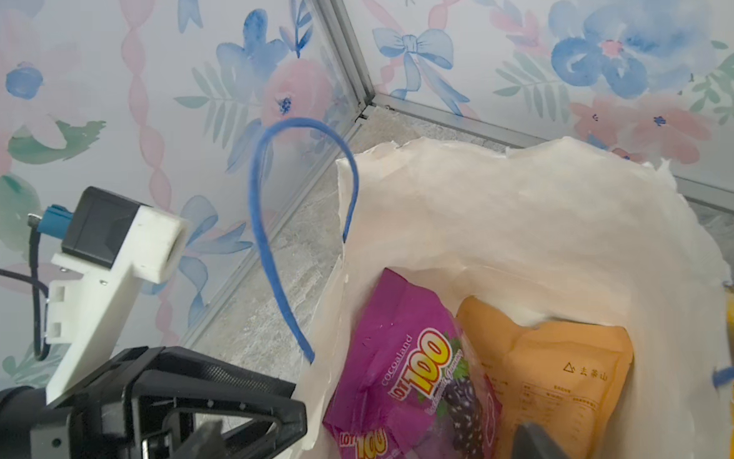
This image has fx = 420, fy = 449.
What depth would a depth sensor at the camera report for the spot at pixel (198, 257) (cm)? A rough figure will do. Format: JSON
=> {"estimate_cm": 62}
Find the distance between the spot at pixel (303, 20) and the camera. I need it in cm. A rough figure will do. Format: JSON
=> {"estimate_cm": 63}
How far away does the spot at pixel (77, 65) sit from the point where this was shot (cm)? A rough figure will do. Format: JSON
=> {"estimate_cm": 42}
